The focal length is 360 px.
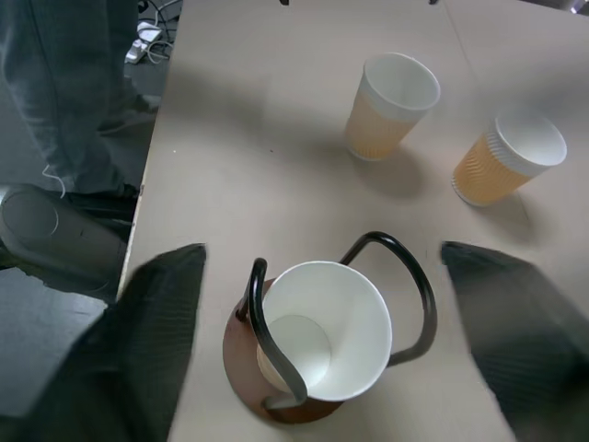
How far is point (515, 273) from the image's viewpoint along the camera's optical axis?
2.96 inches

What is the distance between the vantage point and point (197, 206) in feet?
1.042

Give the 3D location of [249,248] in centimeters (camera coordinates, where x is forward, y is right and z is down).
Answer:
(30.8, -3.4, 2.3)

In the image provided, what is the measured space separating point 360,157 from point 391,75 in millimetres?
84

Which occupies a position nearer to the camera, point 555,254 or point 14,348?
point 555,254

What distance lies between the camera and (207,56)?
408mm

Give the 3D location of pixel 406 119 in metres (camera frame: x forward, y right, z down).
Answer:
(0.320, 0.103, -0.090)

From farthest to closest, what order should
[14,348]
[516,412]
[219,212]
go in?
[14,348] → [219,212] → [516,412]

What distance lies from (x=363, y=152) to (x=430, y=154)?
0.284ft

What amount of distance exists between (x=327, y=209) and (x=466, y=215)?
151 mm

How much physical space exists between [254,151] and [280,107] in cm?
6.9

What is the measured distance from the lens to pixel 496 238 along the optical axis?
36.7 centimetres

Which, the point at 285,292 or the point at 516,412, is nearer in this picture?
the point at 516,412

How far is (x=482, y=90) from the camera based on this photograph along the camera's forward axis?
1.553 ft

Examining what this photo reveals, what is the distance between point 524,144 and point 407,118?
4.56 inches

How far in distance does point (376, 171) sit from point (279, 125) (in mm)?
112

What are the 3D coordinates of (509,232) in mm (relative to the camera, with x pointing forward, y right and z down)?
(375, 229, 12)

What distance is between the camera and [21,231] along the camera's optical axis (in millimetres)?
338

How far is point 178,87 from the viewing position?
0.379 m

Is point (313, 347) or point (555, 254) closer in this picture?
point (313, 347)

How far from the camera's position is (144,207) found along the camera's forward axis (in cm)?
30.9

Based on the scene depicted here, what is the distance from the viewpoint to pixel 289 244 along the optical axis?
0.317 meters

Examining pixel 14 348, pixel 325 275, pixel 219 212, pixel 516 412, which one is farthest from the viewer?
pixel 14 348
